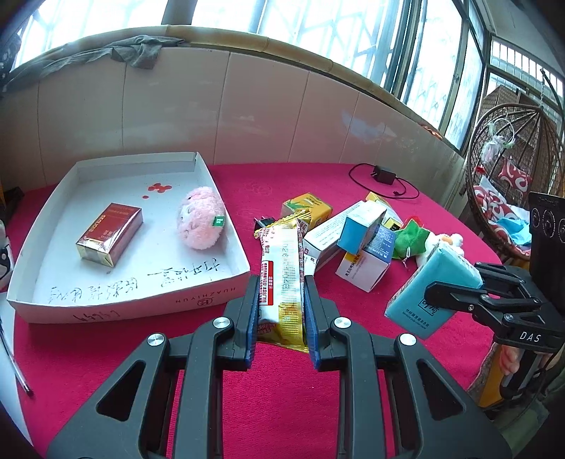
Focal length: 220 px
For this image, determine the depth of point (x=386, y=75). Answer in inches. 28in
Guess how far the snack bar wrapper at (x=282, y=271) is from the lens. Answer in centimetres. 11cm
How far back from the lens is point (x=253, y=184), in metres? 0.41m
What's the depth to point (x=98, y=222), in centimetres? 19cm
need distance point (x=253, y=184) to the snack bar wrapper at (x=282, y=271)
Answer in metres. 0.32m
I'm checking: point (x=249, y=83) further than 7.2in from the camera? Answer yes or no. yes
